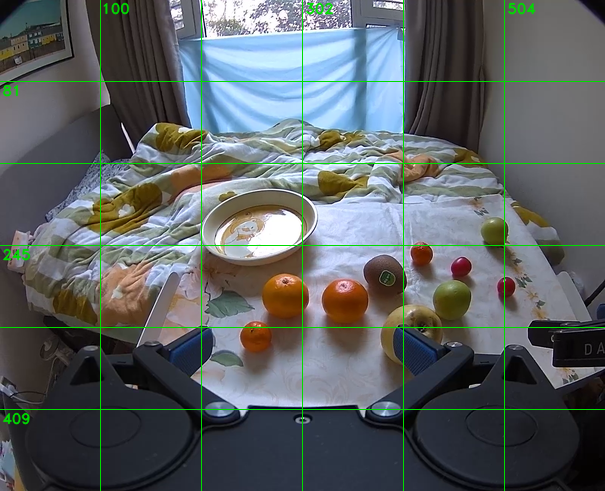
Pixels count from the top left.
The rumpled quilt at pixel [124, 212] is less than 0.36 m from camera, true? No.
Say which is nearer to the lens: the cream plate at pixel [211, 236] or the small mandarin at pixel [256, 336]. small mandarin
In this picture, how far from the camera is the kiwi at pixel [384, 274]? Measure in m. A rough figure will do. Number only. 0.35
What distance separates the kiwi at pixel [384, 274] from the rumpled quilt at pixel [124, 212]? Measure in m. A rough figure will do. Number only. 0.96
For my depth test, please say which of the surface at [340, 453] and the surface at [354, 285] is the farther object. surface at [354, 285]
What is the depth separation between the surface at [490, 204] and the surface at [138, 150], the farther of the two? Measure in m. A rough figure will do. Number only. 0.50
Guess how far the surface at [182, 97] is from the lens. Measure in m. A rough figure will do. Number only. 1.28
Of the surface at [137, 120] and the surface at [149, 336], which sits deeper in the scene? surface at [137, 120]
